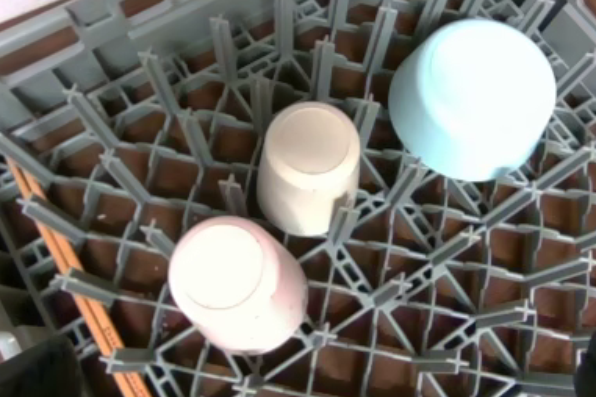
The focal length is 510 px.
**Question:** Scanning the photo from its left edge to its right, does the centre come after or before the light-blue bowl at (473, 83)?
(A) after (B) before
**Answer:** B

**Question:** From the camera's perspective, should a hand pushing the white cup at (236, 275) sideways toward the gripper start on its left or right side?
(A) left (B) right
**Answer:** A

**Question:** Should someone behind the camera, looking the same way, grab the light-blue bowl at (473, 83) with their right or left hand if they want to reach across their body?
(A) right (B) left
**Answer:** B

